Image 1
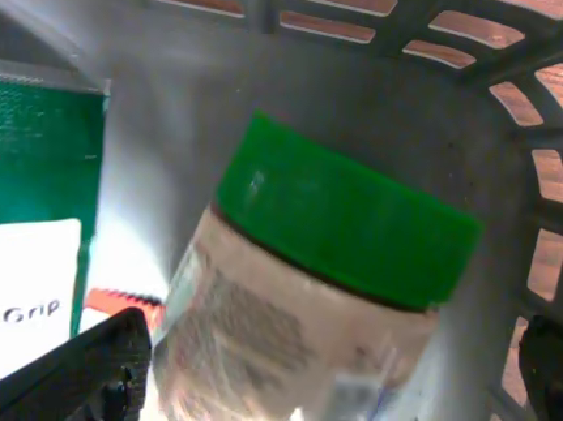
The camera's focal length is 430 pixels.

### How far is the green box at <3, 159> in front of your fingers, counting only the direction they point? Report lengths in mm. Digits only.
37

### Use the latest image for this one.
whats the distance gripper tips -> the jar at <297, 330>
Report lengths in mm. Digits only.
12

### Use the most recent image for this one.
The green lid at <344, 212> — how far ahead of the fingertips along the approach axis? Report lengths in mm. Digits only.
5

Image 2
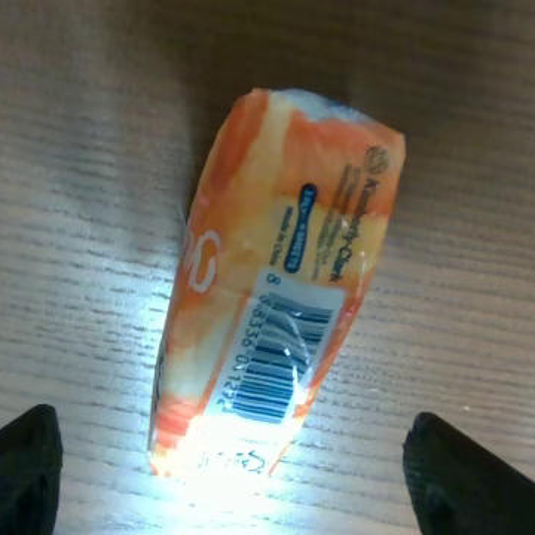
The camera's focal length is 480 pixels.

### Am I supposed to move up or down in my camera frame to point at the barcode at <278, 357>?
up

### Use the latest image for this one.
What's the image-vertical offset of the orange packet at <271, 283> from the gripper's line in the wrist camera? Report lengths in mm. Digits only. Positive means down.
-36

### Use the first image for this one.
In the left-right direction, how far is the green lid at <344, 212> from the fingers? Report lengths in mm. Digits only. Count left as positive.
-2

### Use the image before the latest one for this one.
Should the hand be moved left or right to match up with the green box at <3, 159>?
left

